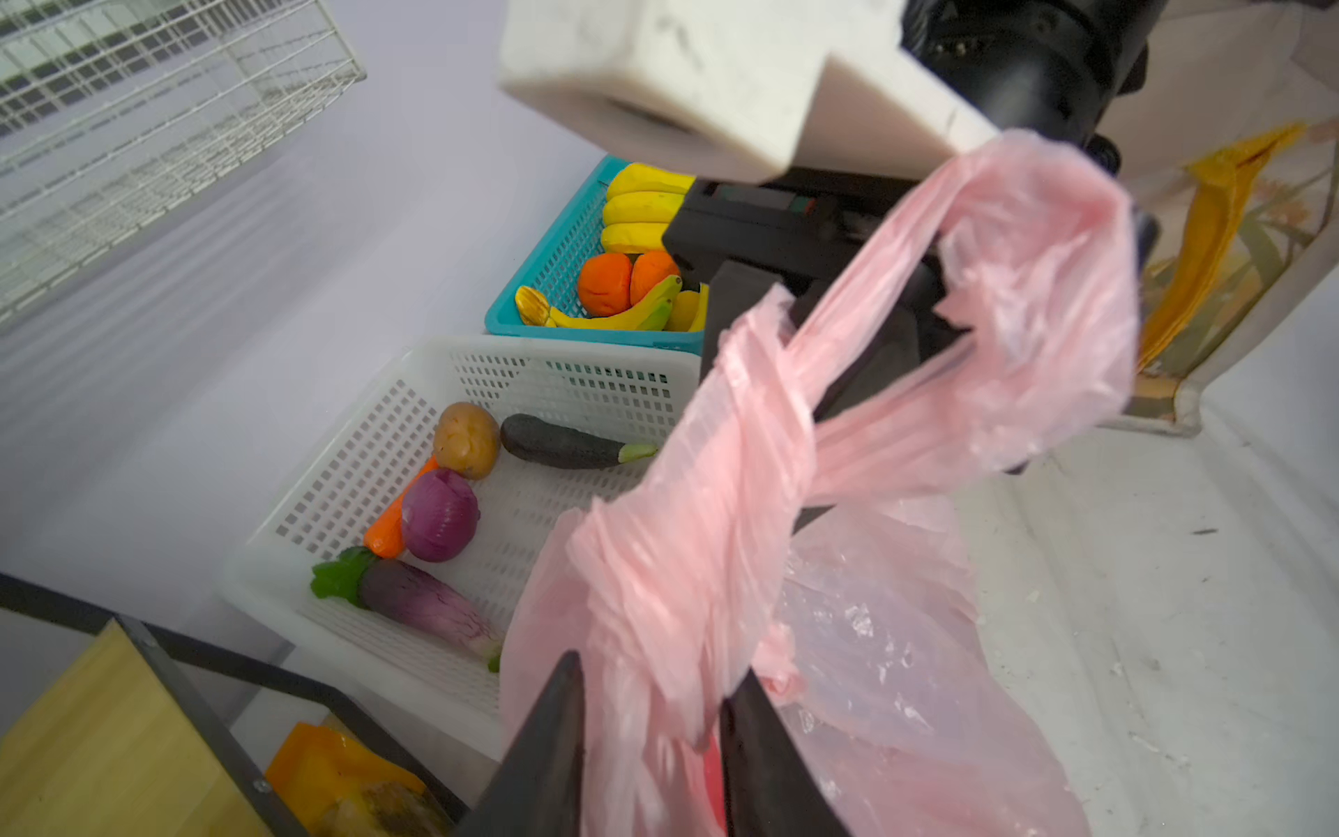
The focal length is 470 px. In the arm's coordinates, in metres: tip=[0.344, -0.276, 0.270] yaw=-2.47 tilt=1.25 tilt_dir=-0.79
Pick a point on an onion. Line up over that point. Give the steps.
Onion: at (439, 513)
Spot straight below the gripper: (782, 821)
Gap right in the image ≈ -0.238 m
Gap up in the image ≈ 0.189 m
Image right, in the arm's axes = (cos(yaw), sin(yaw)) = (cos(-2.47), sin(-2.47)) = (-0.783, -0.622)
Image up, in the arm's axes = (-sin(yaw), cos(yaw)) = (0.622, -0.783)
Move = gap right × image right + gap up × image up = -0.238 × (-0.783, -0.622) + 0.189 × (0.622, -0.783) = (0.304, 0.000) m
New position = tip + move = (0.344, -0.276) + (0.304, 0.000) = (0.648, -0.276) m
Distance to move = √(0.304² + 0.000²) = 0.304 m
Lined up before the move (within 0.02 m)? 0.304 ≥ 0.02, so no
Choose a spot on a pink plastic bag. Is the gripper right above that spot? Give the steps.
Pink plastic bag: at (1039, 312)
Spot straight below the gripper: (782, 821)
Gap right in the image ≈ 0.074 m
Gap up in the image ≈ 0.029 m
Image right, in the arm's axes = (cos(yaw), sin(yaw)) = (cos(-2.47), sin(-2.47)) = (-0.783, -0.622)
Image up, in the arm's axes = (-sin(yaw), cos(yaw)) = (0.622, -0.783)
Move = gap right × image right + gap up × image up = 0.074 × (-0.783, -0.622) + 0.029 × (0.622, -0.783) = (-0.040, -0.069) m
New position = tip + move = (0.344, -0.276) + (-0.040, -0.069) = (0.304, -0.345) m
Distance to move = √((-0.040)² + (-0.069)²) = 0.080 m
Lined up (within 0.02 m)? 0.080 ≥ 0.02, so no
